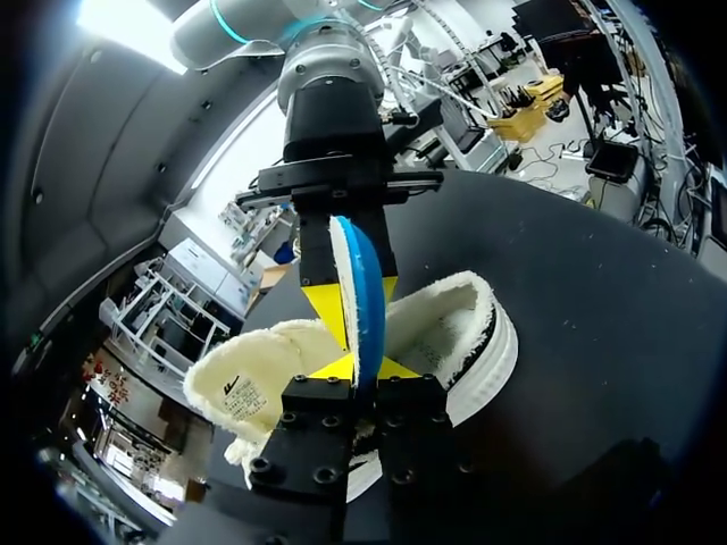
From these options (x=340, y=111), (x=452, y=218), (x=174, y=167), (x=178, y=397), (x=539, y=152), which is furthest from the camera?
(x=174, y=167)

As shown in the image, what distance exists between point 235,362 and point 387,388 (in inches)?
3.78

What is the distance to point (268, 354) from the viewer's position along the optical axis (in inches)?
5.14

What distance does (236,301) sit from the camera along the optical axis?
3707 millimetres

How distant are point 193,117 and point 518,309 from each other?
489.3cm

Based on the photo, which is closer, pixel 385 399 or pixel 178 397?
pixel 385 399

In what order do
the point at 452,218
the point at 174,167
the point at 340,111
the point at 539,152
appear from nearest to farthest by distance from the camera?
the point at 340,111 → the point at 452,218 → the point at 539,152 → the point at 174,167

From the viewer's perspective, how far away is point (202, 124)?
306.0cm

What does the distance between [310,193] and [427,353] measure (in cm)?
13.6

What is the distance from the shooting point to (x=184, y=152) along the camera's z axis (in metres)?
3.17

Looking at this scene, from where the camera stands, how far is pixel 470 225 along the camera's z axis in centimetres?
23.6

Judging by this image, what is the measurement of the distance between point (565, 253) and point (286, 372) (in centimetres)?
21.1

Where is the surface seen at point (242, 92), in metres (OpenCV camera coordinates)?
(-2.205, -3.113, 3.034)

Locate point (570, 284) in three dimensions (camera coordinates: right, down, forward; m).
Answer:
(0.138, 0.012, 0.118)

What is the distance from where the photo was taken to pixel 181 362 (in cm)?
209.2

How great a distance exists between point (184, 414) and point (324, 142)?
12.471 ft

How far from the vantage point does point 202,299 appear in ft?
10.76

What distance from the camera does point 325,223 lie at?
14.3cm

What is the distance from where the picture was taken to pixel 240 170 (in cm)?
400.3

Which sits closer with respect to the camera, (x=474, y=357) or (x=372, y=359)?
(x=372, y=359)

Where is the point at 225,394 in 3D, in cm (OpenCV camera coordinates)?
(-7.9, 7.3, 10.5)

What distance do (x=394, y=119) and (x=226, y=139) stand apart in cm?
467.2

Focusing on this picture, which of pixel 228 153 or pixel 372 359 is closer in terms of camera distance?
pixel 372 359
